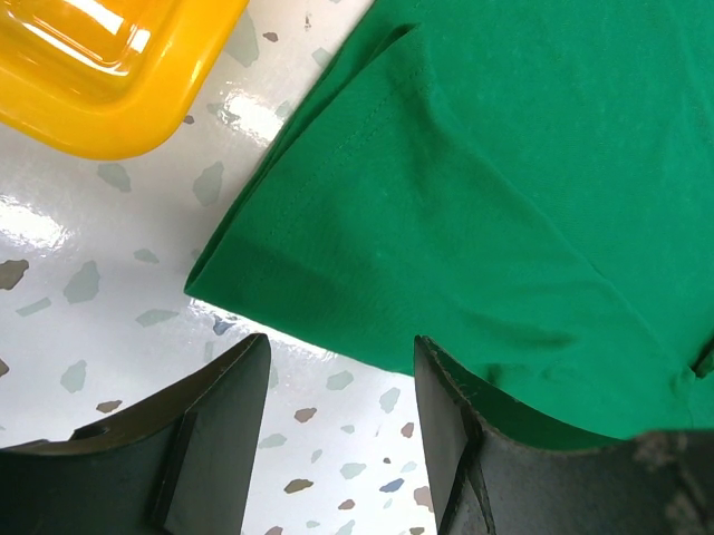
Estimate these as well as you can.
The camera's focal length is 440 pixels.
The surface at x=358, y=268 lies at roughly 20 centimetres from the camera.
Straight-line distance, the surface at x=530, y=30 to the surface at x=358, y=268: 13 centimetres.
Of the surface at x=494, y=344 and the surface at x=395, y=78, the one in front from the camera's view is the surface at x=395, y=78.
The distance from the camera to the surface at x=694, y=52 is 24 centimetres.
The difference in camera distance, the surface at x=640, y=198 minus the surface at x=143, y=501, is 20 centimetres.
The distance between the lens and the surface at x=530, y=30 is 19 centimetres.
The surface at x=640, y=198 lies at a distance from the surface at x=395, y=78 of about 19 centimetres.
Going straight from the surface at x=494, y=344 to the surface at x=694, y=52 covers 20 centimetres.
